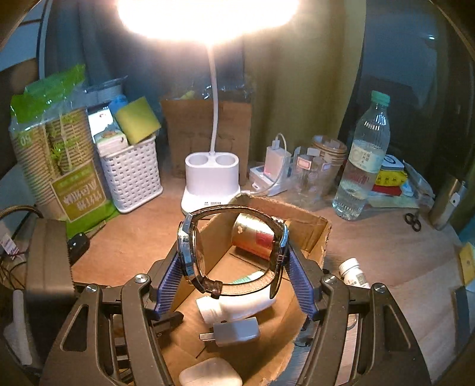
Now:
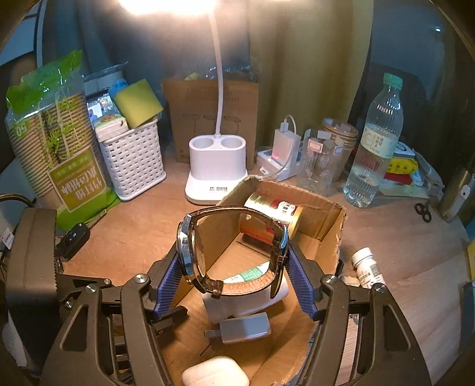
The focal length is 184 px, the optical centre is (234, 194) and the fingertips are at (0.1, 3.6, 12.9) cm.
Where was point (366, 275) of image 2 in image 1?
[352, 284]
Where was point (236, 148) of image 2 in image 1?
[229, 166]
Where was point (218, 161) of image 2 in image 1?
[212, 177]
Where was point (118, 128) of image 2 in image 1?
[118, 144]
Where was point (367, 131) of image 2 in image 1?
[354, 147]
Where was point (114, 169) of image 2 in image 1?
[114, 182]
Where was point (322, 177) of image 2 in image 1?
[311, 192]
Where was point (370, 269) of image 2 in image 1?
[356, 278]
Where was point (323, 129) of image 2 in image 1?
[312, 146]
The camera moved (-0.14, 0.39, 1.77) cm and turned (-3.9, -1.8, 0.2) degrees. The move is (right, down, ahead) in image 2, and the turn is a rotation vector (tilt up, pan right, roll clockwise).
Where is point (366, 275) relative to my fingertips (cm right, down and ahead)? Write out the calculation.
Same point in image 1: (352, 284)
Lens distortion: too large to triangulate
Estimated depth: about 16.1 cm
Right of the camera: about 15.8 cm
Down from the camera: about 9.8 cm
From the fingertips = (right, down, depth) - fingertips = (15.8, 9.8, 16.1) - (0.1, 3.6, 12.9) = (15.7, 6.2, 3.2) cm
Between the fingers? no
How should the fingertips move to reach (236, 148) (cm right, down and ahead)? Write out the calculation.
Same point in image 1: (229, 166)
Lens distortion: small
Without the rotation = (229, 166) rotated by (3.9, 1.8, -0.2) degrees = (235, 153)
Shift in y = 153 - 148 = 5 px, too small to triangulate
Estimated depth: about 27.3 cm
Right of the camera = (x - centre x) * depth / focal length = (236 - 234) * 27.3 / 184 = 0.3 cm
Down from the camera = (y - centre y) * depth / focal length = (148 - 194) * 27.3 / 184 = -6.8 cm
From the fingertips = (right, down, depth) - fingertips = (0.3, -6.8, 27.3) - (0.1, 3.6, 12.9) = (0.2, -10.4, 14.4) cm
Between the fingers? no
